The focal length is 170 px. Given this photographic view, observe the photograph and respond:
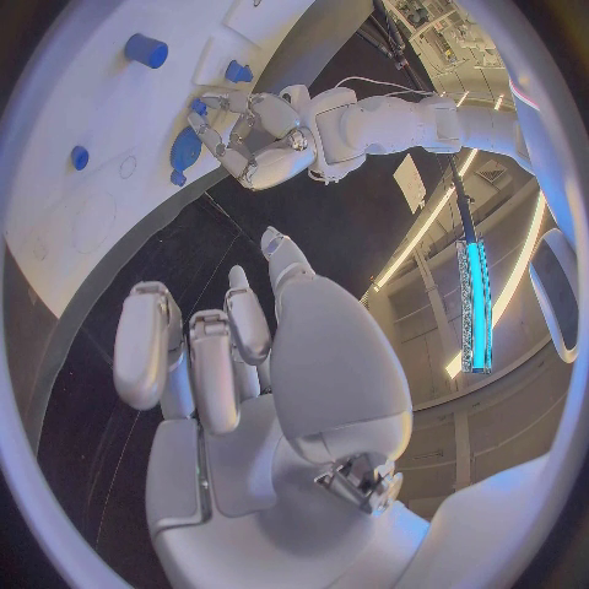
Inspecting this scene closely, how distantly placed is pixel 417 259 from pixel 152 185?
3.09 m

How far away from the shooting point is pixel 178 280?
0.68 metres

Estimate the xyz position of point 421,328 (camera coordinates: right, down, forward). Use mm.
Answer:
(2095, 430, 2098)

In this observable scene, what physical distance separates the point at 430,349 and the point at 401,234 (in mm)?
1806

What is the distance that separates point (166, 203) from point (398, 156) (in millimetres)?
1256

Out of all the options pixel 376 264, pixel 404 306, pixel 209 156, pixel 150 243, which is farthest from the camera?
pixel 404 306

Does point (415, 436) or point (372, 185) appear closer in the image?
point (372, 185)

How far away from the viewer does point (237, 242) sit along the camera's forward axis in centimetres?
97.5

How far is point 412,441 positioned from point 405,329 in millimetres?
1517

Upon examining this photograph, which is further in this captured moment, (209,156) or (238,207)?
(238,207)

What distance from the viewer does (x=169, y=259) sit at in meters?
0.65

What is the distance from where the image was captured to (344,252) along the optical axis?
1.07 m

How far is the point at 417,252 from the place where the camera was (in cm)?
224.5

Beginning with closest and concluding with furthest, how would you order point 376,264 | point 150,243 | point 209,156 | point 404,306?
point 209,156 → point 150,243 → point 376,264 → point 404,306

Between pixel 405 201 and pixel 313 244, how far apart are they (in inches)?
28.57

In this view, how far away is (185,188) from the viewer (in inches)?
10.62

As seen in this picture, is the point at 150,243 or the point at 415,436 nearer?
the point at 150,243

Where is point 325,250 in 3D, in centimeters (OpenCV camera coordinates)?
(24.6, -23.0, 106.8)

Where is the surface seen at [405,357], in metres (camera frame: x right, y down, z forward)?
(1.804, 0.785, 2.114)

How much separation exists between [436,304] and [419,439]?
4.447 feet

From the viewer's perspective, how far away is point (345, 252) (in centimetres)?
106.8

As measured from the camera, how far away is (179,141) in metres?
0.16

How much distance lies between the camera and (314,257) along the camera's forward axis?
1.08 metres
